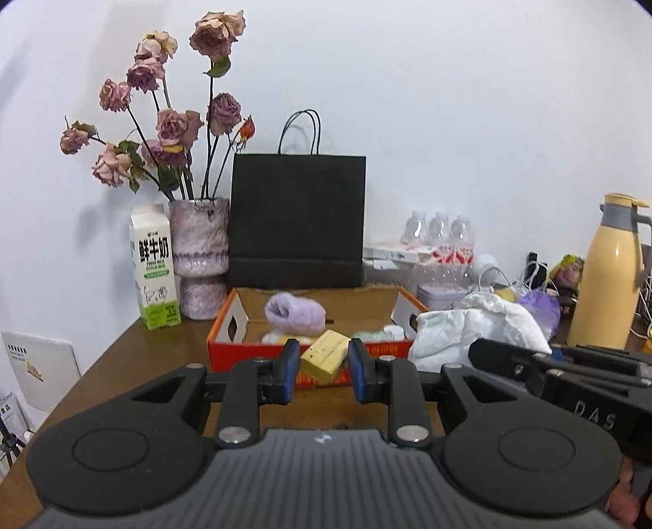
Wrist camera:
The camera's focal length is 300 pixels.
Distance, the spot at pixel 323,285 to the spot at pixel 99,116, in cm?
70.3 centimetres
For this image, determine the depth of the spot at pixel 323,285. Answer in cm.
58.2 centimetres
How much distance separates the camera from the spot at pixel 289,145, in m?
0.624 metres
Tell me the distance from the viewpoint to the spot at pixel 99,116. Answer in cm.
53.2 centimetres
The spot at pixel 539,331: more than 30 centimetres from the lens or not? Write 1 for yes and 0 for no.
0
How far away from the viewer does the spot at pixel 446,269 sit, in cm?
67.7 centimetres
